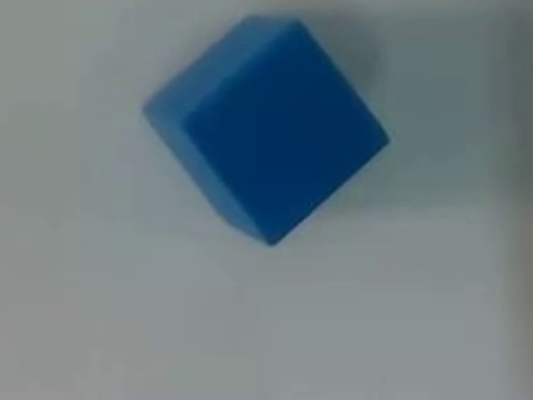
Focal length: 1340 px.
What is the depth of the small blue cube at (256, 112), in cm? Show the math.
Actual size: about 3.7 cm
Opposite edges: (206, 52), (327, 198)
Size in pixels = sqrt((327 - 206)^2 + (198 - 52)^2) = 190 px
Depth = focal length * actual size / size in pixels = 1340 * 3.7 / 190 = 26.1 cm
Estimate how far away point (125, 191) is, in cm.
26.1
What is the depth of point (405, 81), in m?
0.277
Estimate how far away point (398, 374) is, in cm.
28.1
